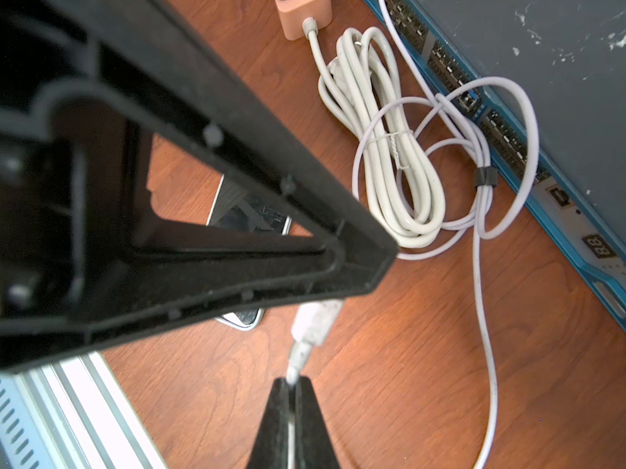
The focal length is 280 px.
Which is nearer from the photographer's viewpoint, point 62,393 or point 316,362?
point 316,362

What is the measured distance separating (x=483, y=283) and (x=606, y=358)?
86 mm

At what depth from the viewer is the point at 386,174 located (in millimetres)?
214

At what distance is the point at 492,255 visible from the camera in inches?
8.81

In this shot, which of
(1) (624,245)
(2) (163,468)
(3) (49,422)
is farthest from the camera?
(3) (49,422)

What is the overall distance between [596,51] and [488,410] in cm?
23.7

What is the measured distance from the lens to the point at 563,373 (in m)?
0.205

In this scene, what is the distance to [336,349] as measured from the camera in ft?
0.747

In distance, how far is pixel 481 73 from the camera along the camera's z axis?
8.12 inches

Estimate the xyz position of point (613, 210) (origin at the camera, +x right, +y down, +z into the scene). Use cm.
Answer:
(17.9, -1.3, 17.8)

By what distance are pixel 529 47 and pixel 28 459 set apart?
1.738ft

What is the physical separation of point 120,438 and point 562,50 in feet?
1.466

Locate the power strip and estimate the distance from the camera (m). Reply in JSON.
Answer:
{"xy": [303, 12], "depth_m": 0.263}

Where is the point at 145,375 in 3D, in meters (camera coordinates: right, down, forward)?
(-0.154, 0.120, 0.248)

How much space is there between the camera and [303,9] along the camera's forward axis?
0.857ft

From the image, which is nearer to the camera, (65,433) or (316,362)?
(316,362)

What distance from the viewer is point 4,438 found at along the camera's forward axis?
0.844 feet

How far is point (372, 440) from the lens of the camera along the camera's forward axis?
0.699 feet
